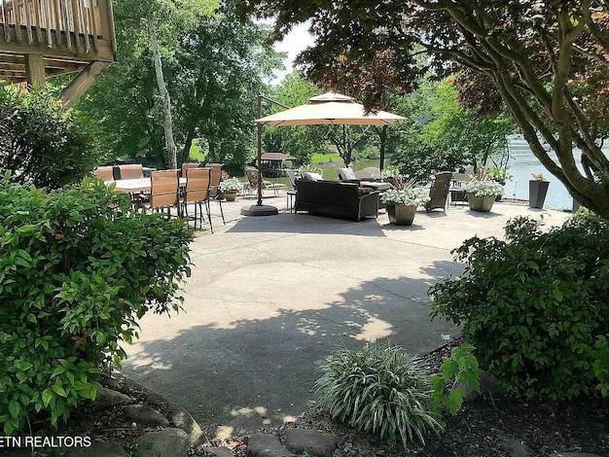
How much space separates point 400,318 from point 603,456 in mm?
2040

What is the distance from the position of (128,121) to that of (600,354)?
67.8 ft

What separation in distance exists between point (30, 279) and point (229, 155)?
19494 millimetres

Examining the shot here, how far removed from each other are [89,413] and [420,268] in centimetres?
438

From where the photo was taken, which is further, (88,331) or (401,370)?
(401,370)

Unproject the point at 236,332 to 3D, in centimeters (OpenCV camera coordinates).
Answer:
(-56, 87, 370)

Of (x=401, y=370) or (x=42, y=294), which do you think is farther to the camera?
(x=401, y=370)

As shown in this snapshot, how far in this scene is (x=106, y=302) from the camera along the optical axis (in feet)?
5.50

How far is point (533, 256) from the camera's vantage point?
2573 millimetres

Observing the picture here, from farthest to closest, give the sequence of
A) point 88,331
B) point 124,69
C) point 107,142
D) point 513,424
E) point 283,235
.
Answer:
point 124,69, point 283,235, point 107,142, point 513,424, point 88,331

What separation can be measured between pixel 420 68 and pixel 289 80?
2133 cm

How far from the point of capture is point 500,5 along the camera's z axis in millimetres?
3149

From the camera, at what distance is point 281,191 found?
16.4 metres

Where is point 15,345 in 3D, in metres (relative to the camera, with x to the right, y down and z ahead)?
(-1.05, 0.43, 1.61)

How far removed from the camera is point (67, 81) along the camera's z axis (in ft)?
60.4

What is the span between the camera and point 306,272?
5.49 meters

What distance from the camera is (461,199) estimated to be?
11823 millimetres

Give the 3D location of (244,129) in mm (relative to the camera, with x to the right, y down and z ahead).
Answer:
(-2738, -4522, 20317)

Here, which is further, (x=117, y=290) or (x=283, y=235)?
(x=283, y=235)

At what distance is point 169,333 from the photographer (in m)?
3.69

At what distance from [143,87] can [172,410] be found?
18.6 m

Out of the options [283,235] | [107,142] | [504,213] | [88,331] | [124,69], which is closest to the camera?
[88,331]

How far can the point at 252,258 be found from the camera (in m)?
6.10
